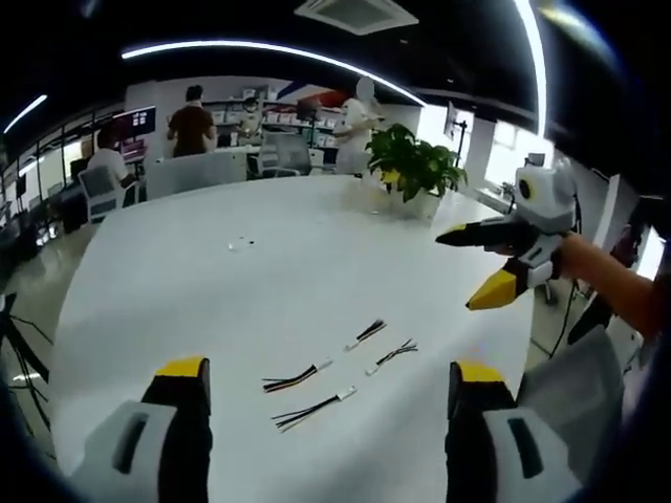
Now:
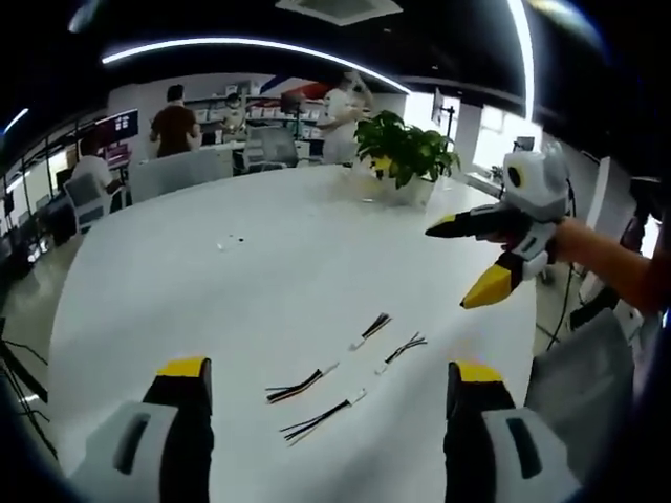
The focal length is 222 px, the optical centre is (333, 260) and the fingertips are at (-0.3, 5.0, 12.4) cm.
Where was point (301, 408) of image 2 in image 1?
[293, 398]
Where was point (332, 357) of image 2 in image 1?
[327, 355]
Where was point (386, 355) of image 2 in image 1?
[377, 358]
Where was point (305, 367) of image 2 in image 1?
[300, 362]
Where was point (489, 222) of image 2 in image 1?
[497, 234]
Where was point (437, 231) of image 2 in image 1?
[447, 238]
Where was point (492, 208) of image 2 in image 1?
[502, 219]
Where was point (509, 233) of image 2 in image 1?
[515, 245]
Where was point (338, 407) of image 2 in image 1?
[328, 400]
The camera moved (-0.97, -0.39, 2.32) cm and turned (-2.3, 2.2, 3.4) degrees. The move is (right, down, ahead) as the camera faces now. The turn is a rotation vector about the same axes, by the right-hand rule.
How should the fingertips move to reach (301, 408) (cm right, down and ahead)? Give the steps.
Match in image 1: (293, 398)
Lens distortion: too large to triangulate
Depth by eye ~ 19.0 cm
Right of the camera ~ -3.3 cm
Down from the camera ~ 15.2 cm
Offset = (right, down, depth) - fingertips = (-3.3, 15.2, 19.0) - (-0.3, 5.0, 12.4) = (-3.0, 10.2, 6.6) cm
Between the fingers? no
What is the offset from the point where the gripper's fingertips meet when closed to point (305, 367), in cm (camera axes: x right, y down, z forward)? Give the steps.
Match in image 1: (300, 362)
Lens distortion: small
Without the rotation = (300, 362) rotated by (2.3, -2.2, -3.4) degrees = (298, 354)
Parallax in y = 354 - 367 = -13 px
Pixels from centre = 354 - 260 = 94 px
Depth = (focal length * move down - pixels from centre * move ahead) / parallax = (222 * (-0.39) - 94 * 2.32) / (-13) = (-86.58 - 218.08) / (-13) = -304.66 / (-13) = 23.4 cm
Right of the camera ~ -3.2 cm
Down from the camera ~ 12.3 cm
Offset = (right, down, depth) - fingertips = (-3.2, 12.3, 23.4) - (-0.3, 5.0, 12.4) = (-2.9, 7.3, 11.0) cm
Between the fingers? no
